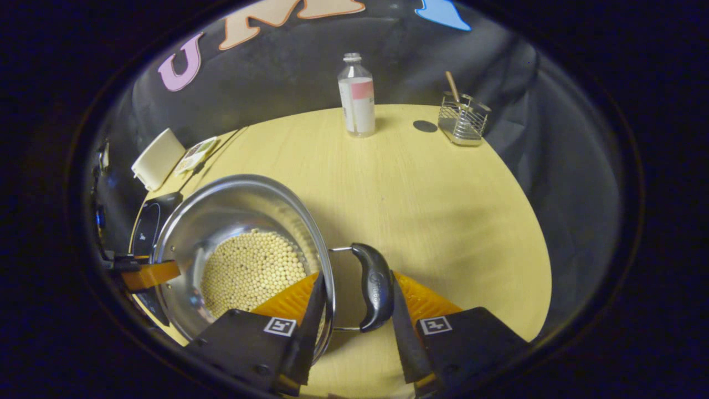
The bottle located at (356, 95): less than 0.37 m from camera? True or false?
true
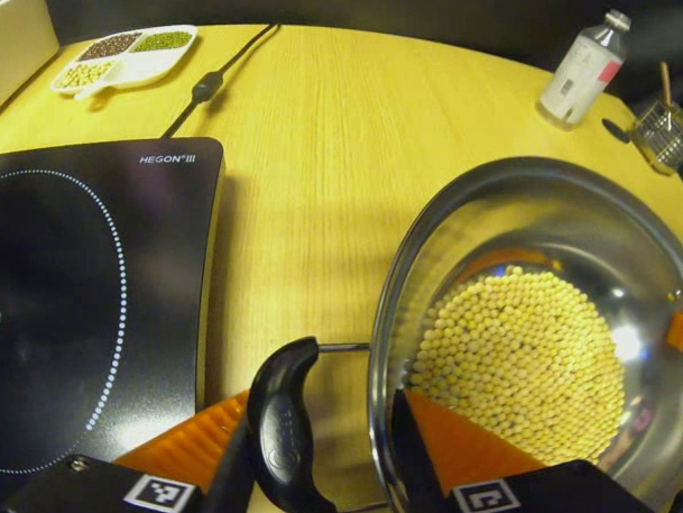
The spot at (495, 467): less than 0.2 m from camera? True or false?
true
